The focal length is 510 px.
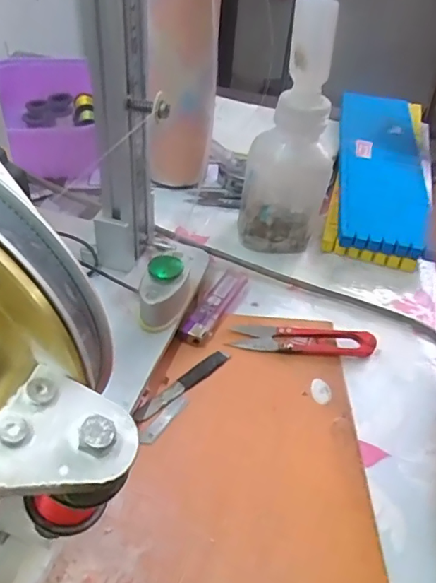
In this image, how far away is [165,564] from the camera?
0.25 m

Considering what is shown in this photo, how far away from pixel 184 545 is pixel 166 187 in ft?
1.11

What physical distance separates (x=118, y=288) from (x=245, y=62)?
1.65 meters

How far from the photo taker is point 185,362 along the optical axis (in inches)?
13.47

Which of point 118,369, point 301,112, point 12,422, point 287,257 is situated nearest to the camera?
point 12,422

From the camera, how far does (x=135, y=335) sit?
0.33 metres

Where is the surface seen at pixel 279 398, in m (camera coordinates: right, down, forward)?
(0.040, 0.069, 0.330)

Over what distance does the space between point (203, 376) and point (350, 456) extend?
4.03 inches

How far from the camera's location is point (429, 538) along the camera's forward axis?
0.28 m

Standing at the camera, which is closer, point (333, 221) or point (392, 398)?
point (392, 398)

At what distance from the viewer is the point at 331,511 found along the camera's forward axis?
0.27 meters

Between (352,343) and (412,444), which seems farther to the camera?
(352,343)

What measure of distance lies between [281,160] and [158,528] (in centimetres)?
26.9

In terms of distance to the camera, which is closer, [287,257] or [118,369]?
[118,369]

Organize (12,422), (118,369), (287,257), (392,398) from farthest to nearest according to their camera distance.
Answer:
1. (287,257)
2. (392,398)
3. (118,369)
4. (12,422)

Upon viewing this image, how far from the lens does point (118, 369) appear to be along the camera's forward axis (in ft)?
1.01

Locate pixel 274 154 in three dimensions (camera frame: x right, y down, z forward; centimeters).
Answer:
(4.2, -10.3, 39.1)

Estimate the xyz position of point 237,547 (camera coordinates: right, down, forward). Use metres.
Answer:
(0.010, 0.130, 0.258)

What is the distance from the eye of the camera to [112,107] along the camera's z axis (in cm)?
30.7

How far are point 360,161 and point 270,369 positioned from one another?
0.945ft

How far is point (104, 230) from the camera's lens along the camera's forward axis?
0.37m

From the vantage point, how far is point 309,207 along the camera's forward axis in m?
0.42

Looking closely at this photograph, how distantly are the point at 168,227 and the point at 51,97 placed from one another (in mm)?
229
